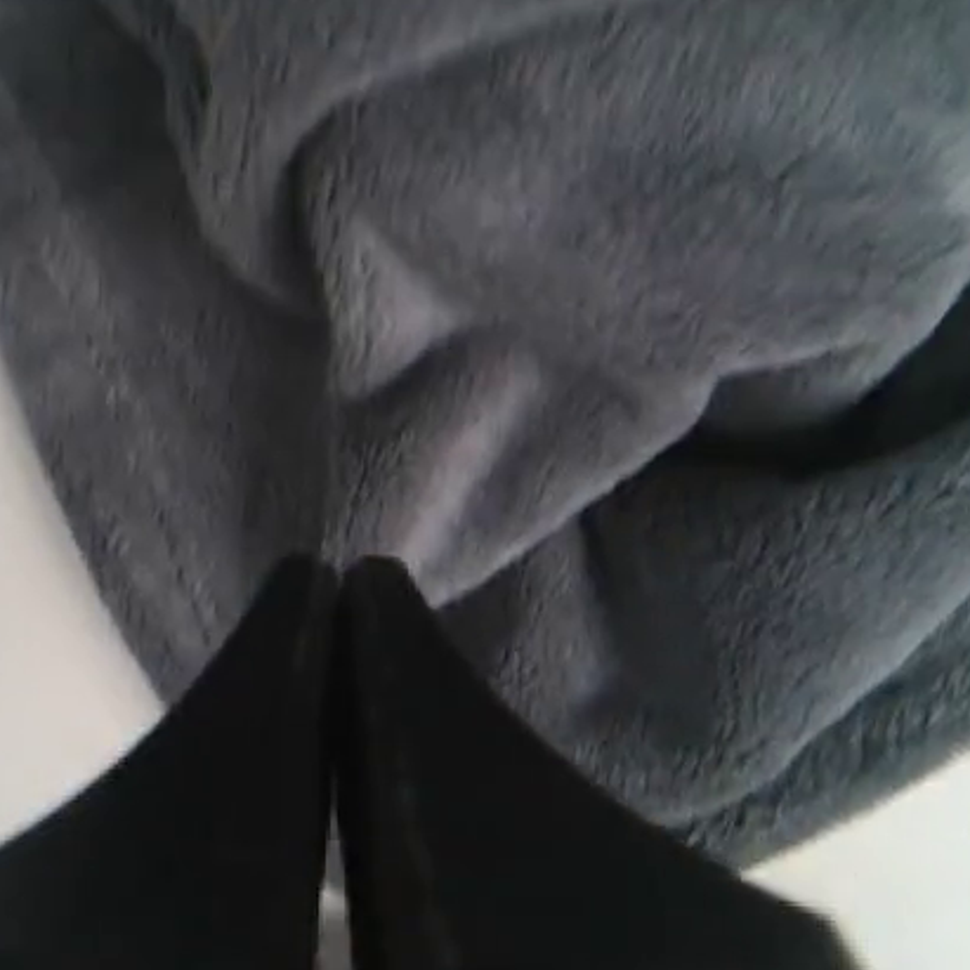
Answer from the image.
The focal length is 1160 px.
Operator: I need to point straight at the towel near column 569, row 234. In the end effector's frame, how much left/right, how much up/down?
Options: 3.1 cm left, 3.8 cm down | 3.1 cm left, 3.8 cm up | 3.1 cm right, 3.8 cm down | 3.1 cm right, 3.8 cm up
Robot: 3.1 cm right, 3.8 cm up
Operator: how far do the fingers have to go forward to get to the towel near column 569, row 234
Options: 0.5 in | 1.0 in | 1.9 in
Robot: 1.9 in
